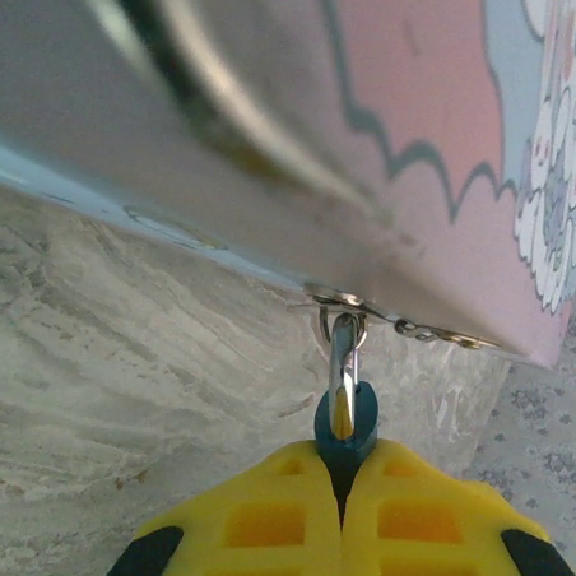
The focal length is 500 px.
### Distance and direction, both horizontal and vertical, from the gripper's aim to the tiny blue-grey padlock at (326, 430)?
left by 0.1cm, up by 1.5cm

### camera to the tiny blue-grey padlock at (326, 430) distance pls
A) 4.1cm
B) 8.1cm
B

